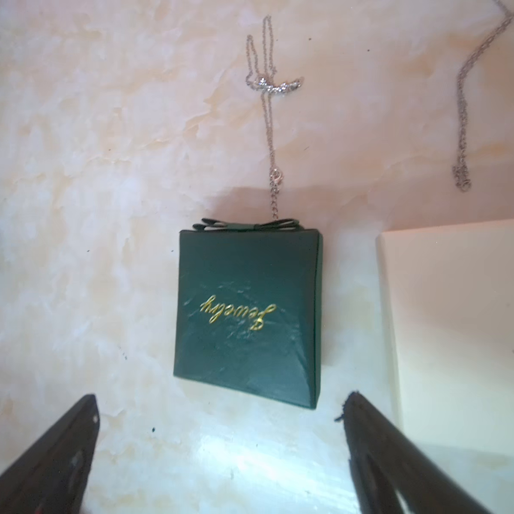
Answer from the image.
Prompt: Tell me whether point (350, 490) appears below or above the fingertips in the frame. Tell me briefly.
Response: Point (350, 490) appears below the fingertips in the frame.

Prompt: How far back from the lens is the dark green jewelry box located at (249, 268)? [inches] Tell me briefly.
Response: Approximately 6.3 inches.

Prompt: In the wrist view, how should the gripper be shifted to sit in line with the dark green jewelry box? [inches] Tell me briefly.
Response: 0.6 inches to the right and 0.3 inches up, roughly.

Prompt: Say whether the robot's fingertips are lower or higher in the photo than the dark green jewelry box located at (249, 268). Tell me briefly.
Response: In the photo, the robot's fingertips appear lower than the dark green jewelry box located at (249, 268).

